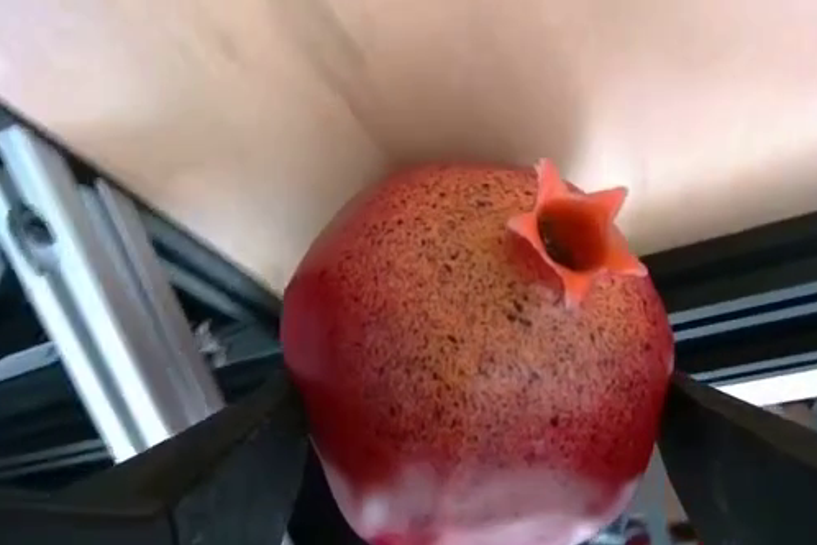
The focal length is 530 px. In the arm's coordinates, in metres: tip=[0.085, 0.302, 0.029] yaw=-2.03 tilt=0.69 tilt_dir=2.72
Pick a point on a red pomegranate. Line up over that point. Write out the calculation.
Red pomegranate: at (474, 343)
Spot straight below the gripper: (488, 389)
Offset right in the image ~ -0.005 m
Offset up in the image ~ 0.029 m
Image right, in the arm's axes = (cos(yaw), sin(yaw)) = (cos(-2.03), sin(-2.03)) = (-0.443, -0.896)
Image up, in the arm's axes = (-sin(yaw), cos(yaw)) = (0.896, -0.443)
Move = offset right * image right + offset up * image up = -0.005 * (-0.443, -0.896) + 0.029 * (0.896, -0.443) = (0.028, -0.008) m
Goal = tip + move = (0.085, 0.302) + (0.028, -0.008) = (0.113, 0.294) m
Length of the move = sqrt(0.028**2 + (-0.008)**2) = 0.029 m
Lined up to begin with (within 0.02 m)? 0.029 >= 0.02, so no
